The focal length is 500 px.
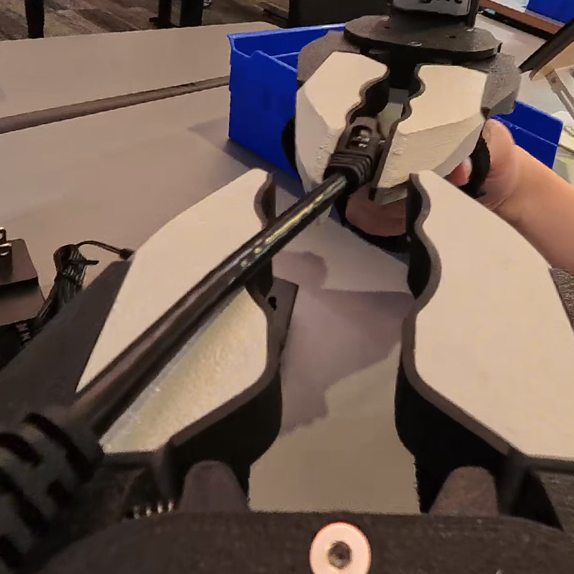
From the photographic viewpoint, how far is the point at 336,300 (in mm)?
361

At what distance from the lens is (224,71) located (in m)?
0.629

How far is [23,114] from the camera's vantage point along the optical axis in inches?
17.76

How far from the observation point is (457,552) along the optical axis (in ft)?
0.174

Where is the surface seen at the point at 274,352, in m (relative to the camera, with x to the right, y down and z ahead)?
(-0.001, 0.009, 0.079)

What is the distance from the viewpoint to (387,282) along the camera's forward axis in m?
0.386

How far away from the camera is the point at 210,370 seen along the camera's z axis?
0.078 meters

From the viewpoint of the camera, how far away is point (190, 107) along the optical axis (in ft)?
1.748

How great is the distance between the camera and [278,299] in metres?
0.323

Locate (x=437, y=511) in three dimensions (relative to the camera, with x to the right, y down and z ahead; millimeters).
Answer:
(18, 25, 60)

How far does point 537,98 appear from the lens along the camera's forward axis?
0.968 meters

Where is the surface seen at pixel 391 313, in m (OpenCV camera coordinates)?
(0.079, 0.016, 0.362)
